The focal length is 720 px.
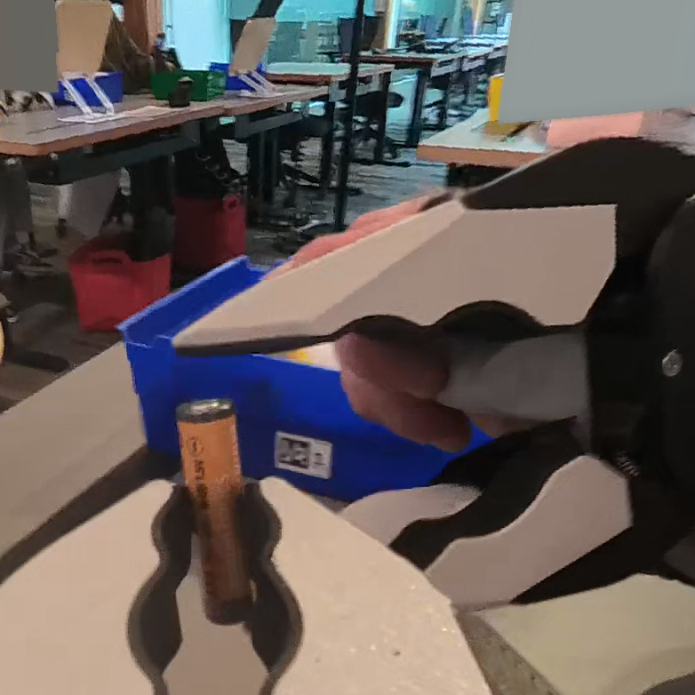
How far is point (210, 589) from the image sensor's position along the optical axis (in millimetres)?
129

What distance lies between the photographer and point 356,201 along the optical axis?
5370 millimetres

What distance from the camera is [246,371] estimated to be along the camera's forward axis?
487mm

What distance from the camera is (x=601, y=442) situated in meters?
0.194

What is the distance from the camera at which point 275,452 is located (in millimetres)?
510

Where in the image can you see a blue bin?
[229, 386]

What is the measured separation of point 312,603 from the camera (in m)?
0.090

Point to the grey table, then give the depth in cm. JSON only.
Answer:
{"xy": [11, 507], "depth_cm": 46.5}

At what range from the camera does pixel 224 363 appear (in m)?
0.487
